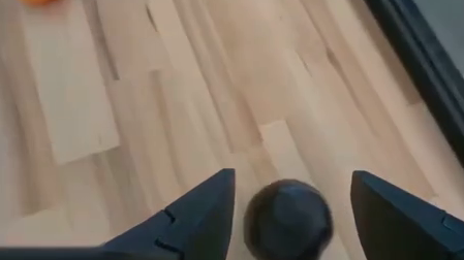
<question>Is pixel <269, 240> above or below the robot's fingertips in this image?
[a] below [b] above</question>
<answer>a</answer>
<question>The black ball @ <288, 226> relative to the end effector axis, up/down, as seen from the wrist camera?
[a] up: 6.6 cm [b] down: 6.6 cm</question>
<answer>b</answer>
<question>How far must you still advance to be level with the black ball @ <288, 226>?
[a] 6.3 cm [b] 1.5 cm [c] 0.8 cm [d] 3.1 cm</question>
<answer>a</answer>
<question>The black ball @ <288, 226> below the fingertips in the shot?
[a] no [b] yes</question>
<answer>b</answer>
